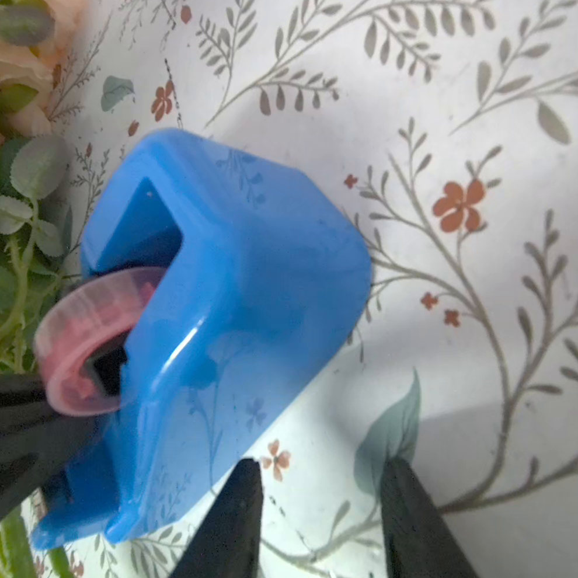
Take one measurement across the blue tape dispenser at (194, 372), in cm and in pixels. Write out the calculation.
Physical size ≈ 6.2 cm
Opposite edges: (54, 307), (280, 412)
Size in the image = √((280 - 54)² + (412 - 307)²) = 249 px
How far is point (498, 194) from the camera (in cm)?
9.3
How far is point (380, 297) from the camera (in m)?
0.107
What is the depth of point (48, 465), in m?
0.102
